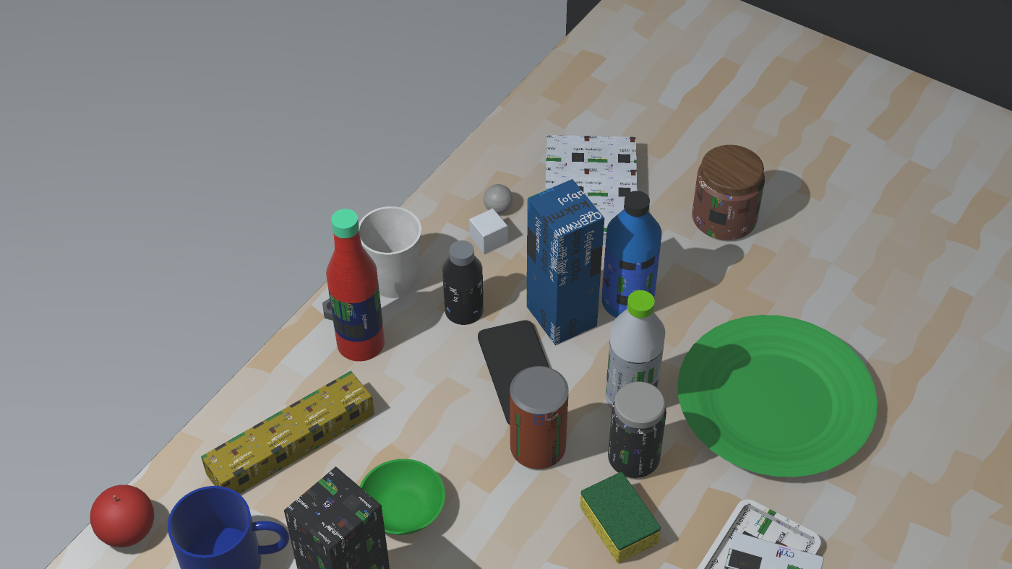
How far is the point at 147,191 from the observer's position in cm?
315.8

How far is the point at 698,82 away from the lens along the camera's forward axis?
7.088 ft

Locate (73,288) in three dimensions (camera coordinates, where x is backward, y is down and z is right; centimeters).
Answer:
(-298.9, 0.8, -87.1)

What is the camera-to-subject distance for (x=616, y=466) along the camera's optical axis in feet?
5.65

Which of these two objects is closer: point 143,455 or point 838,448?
point 838,448

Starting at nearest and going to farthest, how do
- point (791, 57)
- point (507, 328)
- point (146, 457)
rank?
point (507, 328) < point (791, 57) < point (146, 457)

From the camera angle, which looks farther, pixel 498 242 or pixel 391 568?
pixel 498 242

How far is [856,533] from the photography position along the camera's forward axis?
5.525ft

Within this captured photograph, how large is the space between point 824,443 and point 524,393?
14.64 inches

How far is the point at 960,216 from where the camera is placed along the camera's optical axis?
6.534 feet

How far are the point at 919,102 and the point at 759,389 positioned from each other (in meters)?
0.58

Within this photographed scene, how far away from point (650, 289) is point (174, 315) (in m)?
1.38

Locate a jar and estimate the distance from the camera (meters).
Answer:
(637,429), 1.654 meters

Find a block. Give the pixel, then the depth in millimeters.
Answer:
[488, 231], 1929 millimeters

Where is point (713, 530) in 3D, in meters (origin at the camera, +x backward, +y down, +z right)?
(-1.687, 0.280, 0.235)

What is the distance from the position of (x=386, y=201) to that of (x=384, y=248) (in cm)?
123.5

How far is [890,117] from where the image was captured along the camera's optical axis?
2.11m

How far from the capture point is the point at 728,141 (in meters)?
2.08

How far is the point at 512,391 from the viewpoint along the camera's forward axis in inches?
65.54
